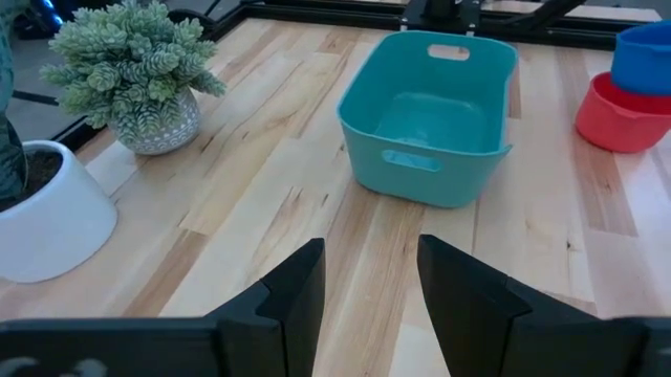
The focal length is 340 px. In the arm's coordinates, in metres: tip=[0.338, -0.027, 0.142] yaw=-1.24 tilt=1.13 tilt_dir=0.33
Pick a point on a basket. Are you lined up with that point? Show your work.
Basket: pixel (425, 165)
Where the gripper would land, going straight down: below the image
Gap right in the image: about 0.061 m
Gap up in the image: about 0.154 m
Image right, in the arm's axes = (cos(yaw), sin(yaw)) = (cos(-1.24), sin(-1.24)) = (0.325, -0.946)
Image up, in the arm's axes = (-sin(yaw), cos(yaw)) = (0.946, 0.325)
Move = gap right * image right + gap up * image up = 0.061 * (0.325, -0.946) + 0.154 * (0.946, 0.325) = (0.166, -0.008) m
Target = tip + move = (0.338, -0.027) + (0.166, -0.008) = (0.504, -0.035) m
Distance to move = sqrt(0.166^2 + (-0.008)^2) = 0.166 m
Lined up (within 0.02 m)? 0.166 >= 0.02, so no
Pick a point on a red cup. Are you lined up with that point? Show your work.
Red cup: pixel (619, 110)
Where the gripper would land, going straight down: below the image
Gap right in the image: about 0.258 m
Gap up in the image: about 0.221 m
Image right, in the arm's axes = (cos(yaw), sin(yaw)) = (cos(-1.24), sin(-1.24)) = (0.325, -0.946)
Image up, in the arm's axes = (-sin(yaw), cos(yaw)) = (0.946, 0.325)
Move = gap right * image right + gap up * image up = 0.258 * (0.325, -0.946) + 0.221 * (0.946, 0.325) = (0.293, -0.172) m
Target = tip + move = (0.338, -0.027) + (0.293, -0.172) = (0.631, -0.199) m
Distance to move = sqrt(0.293^2 + (-0.172)^2) = 0.340 m
Lined up (within 0.02 m)? 0.340 >= 0.02, so no
